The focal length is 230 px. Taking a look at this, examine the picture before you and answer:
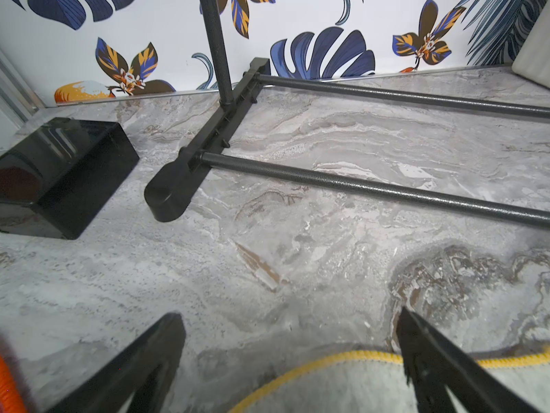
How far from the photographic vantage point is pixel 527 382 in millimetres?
127

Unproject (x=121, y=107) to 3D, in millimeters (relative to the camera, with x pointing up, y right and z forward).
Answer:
(136, -222, 348)

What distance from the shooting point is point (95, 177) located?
0.215 metres

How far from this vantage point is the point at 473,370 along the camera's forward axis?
0.060 meters

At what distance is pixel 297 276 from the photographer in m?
0.175

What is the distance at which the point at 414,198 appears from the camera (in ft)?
0.648

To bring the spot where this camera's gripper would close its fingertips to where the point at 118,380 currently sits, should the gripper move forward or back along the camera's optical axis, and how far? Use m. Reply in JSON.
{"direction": "back", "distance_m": 0.029}

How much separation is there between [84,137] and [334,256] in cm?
23.8

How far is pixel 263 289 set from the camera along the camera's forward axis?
0.171 metres

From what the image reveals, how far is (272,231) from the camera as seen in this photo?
0.200 meters

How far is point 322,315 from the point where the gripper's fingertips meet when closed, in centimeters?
6.9

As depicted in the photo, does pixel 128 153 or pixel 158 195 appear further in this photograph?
pixel 128 153

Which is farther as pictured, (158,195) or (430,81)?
(430,81)

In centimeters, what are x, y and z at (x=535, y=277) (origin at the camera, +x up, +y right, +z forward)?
(-5.0, 19.6, 16.1)

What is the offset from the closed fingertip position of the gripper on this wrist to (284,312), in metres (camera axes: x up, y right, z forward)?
(-0.021, 0.000, 0.063)

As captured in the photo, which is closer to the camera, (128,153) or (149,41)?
(128,153)

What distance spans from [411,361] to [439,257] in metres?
0.121

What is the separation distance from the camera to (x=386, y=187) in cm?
20.4

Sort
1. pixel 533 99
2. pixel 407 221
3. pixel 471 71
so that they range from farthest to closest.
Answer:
pixel 471 71
pixel 533 99
pixel 407 221

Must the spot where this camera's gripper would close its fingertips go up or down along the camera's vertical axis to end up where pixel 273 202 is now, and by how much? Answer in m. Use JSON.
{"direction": "up", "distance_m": 0.050}

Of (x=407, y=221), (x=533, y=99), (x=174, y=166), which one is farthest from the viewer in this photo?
(x=533, y=99)

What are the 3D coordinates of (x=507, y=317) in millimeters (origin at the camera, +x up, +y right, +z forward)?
(-70, 157, 147)

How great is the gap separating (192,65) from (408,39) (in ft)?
1.224

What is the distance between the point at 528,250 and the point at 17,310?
38.2 centimetres

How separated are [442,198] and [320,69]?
1.033ft

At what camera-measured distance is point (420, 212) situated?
20.3cm

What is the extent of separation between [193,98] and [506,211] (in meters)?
0.401
